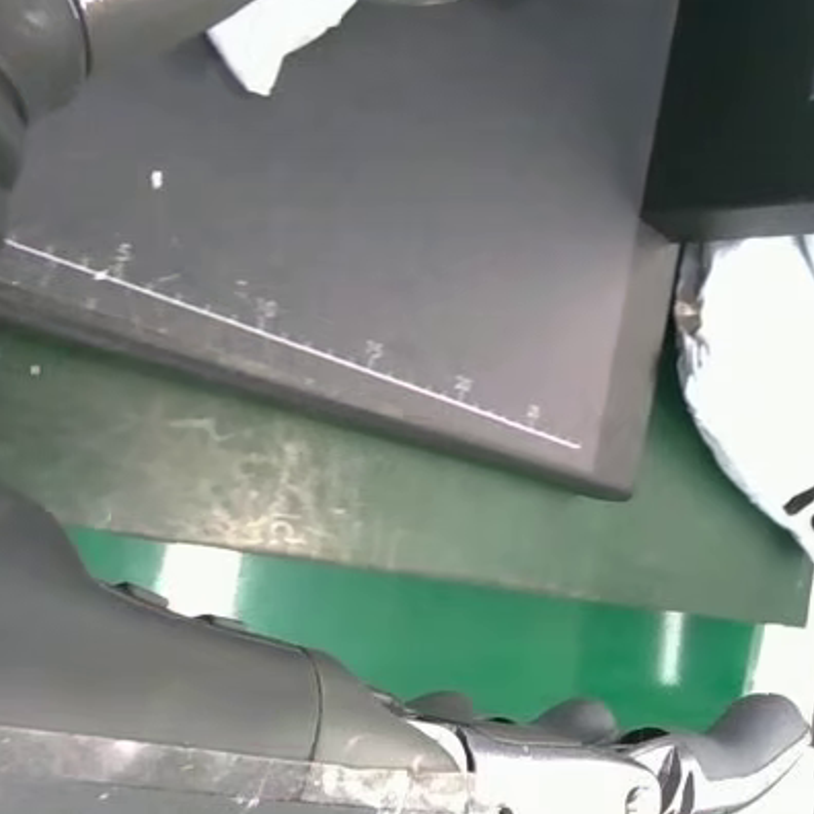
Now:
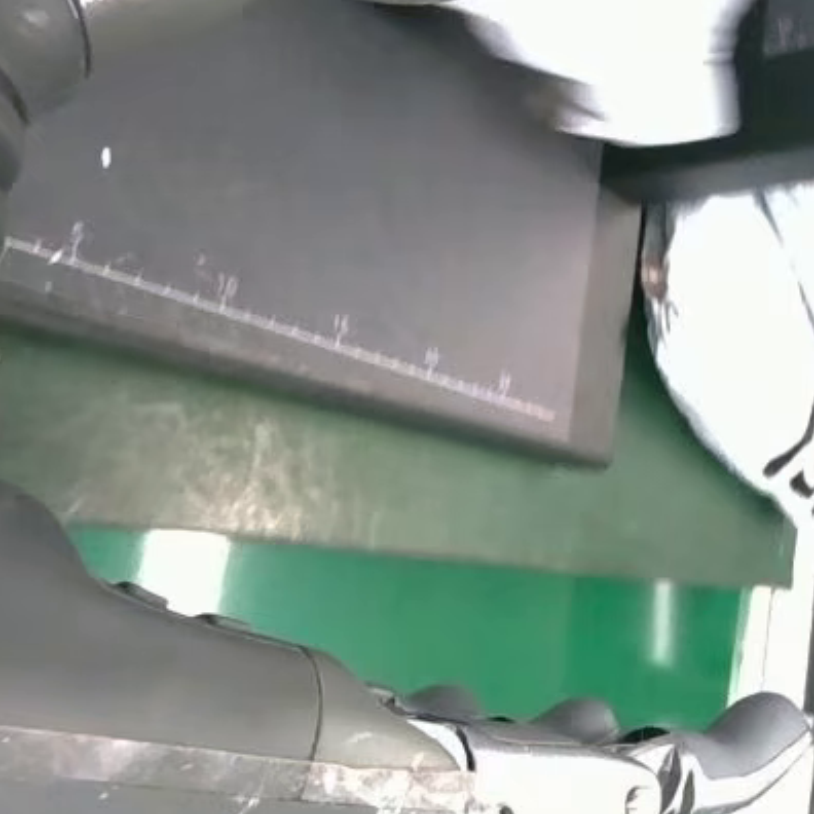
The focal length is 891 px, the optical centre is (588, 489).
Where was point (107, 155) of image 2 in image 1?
[158, 178]
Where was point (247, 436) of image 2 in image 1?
[276, 454]
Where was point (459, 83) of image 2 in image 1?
[506, 115]
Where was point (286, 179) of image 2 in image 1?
[330, 206]
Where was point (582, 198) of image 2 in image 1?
[620, 232]
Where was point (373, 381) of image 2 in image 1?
[402, 407]
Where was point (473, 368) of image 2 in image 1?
[503, 397]
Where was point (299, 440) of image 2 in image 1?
[326, 460]
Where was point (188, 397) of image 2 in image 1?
[220, 414]
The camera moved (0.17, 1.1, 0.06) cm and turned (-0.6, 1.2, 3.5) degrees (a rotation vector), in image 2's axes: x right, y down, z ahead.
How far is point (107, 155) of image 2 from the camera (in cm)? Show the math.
Same point in image 1: (158, 178)
Lens distortion: small
Corrected for the turn = (158, 178) rotated by (0.6, -1.2, -3.5) degrees = (114, 192)
Shift in y = 192 - 155 = 37 px
Pixels from centre = 192 - 489 = -297 px
Depth = (focal length * move down - pixels from centre * move ahead) / shift = (891 * 1.1 - (-297) * 0.06) / 37 = (980.1 - (-17.82)) / 37 = 997.92 / 37 = 27.0 cm
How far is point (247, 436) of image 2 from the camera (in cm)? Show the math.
Same point in image 1: (276, 454)
Lens distortion: small
Corrected for the turn = (276, 454) rotated by (0.6, -1.2, -3.5) degrees = (253, 464)
Shift in y = 464 - 436 = 28 px
Pixels from centre = 464 - 489 = -25 px
Depth = (focal length * move down - pixels from centre * move ahead) / shift = (891 * 1.1 - (-25) * 0.06) / 28 = (980.1 - (-1.5)) / 28 = 981.6 / 28 = 35.1 cm
